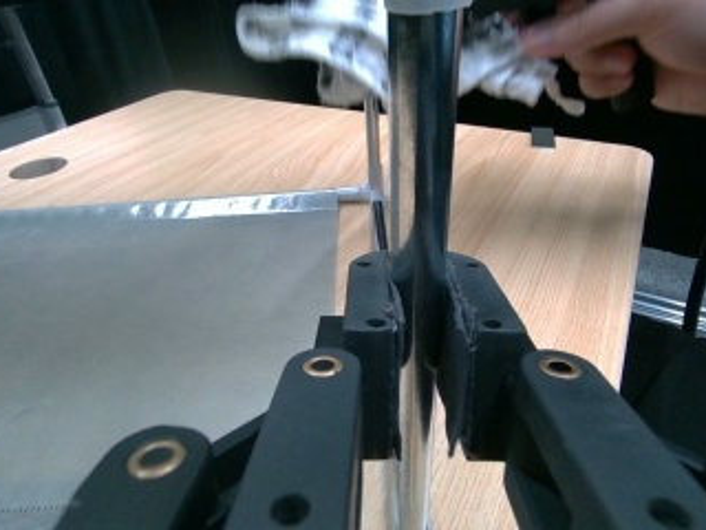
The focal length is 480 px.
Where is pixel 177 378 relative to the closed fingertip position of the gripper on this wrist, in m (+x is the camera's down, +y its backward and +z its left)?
(0.048, -0.122, 0.098)

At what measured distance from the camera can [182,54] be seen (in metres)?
1.359

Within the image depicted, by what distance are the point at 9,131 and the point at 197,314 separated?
1663 mm

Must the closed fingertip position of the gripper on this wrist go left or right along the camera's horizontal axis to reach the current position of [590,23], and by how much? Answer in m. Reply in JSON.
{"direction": "right", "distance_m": 0.106}

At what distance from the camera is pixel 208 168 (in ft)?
1.442

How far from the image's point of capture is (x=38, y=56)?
67.52 inches

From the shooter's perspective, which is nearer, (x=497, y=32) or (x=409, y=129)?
(x=409, y=129)

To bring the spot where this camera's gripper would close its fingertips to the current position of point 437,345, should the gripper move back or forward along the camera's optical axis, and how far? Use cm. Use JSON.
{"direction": "back", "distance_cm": 2.0}

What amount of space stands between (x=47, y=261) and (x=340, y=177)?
224 millimetres

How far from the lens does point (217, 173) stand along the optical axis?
0.432 metres

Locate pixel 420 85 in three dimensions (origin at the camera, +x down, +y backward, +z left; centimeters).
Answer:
(-2.8, -7.4, -1.0)

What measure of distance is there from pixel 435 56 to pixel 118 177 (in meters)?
0.432

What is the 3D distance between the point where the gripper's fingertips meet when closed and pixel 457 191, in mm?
279

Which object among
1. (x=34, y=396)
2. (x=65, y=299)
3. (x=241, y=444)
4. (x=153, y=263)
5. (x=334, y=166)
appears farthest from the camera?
(x=334, y=166)

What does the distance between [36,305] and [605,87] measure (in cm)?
35.8

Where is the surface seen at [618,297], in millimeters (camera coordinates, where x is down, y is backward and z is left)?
(18, -262, -149)

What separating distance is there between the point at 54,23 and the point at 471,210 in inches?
79.44

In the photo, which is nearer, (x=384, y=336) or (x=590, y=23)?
(x=384, y=336)

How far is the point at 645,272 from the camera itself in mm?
1302

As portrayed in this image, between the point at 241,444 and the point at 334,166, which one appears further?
the point at 334,166

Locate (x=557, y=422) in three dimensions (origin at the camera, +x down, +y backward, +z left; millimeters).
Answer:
(20, -60, -26)

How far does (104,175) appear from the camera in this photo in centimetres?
44.6

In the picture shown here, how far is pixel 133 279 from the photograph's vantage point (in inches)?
12.04

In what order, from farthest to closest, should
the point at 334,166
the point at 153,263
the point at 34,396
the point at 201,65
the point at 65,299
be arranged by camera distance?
the point at 201,65
the point at 334,166
the point at 153,263
the point at 65,299
the point at 34,396

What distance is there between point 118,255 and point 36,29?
72.45 inches

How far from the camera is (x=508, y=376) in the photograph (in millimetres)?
77

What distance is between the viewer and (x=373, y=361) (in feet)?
0.260
